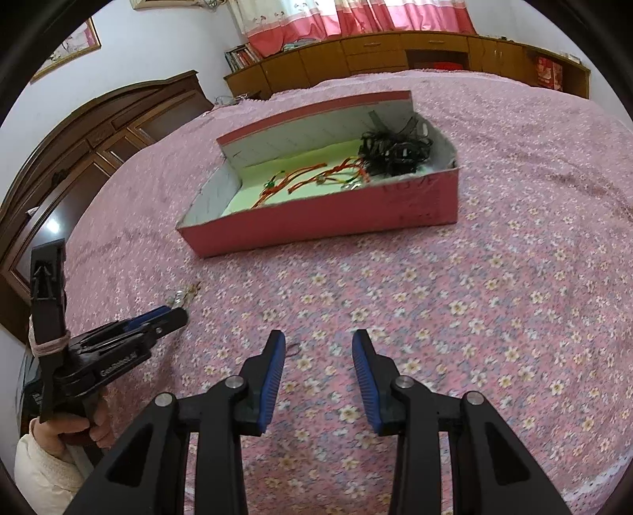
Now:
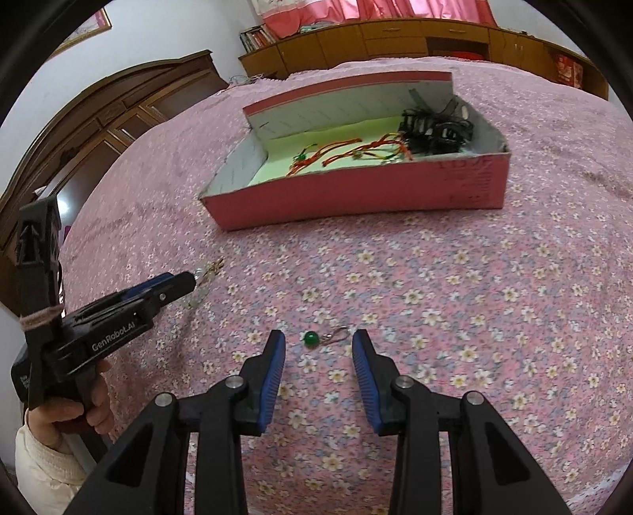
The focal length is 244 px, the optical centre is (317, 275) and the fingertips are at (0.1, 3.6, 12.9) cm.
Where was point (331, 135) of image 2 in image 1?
[298, 161]
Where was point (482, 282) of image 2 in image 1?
[428, 297]
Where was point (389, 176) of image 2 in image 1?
[340, 203]
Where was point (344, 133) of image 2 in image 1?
[311, 158]
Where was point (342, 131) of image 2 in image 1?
[308, 156]
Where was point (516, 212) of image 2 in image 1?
[470, 226]
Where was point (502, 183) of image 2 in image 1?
[453, 198]
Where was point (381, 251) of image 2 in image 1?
[332, 274]
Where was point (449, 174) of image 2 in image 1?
[395, 196]
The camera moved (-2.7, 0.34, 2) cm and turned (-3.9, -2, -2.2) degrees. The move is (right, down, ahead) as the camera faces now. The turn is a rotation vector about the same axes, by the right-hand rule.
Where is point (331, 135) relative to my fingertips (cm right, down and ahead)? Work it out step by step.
Match in image 1: (298, 161)
Lens distortion: too large to triangulate
Depth ≈ 28.0 cm
Right of the camera ≈ 1.8 cm
Down from the camera ≈ -18.2 cm
Offset = (right, down, depth) - fingertips = (1.8, -18.2, 28.0) - (0.1, 3.6, 12.9) = (1.7, -21.8, 15.1) cm
Between the fingers? no
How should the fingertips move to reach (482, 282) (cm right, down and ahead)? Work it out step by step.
Match in image 1: (428, 297)
Lens distortion: too large to triangulate
Depth ≈ 13.5 cm
Right of the camera ≈ 11.0 cm
Down from the camera ≈ 0.5 cm
Offset = (right, down, depth) - fingertips = (11.0, 0.5, 13.5) - (0.1, 3.6, 12.9) = (10.9, -3.1, 0.6) cm
Between the fingers? no
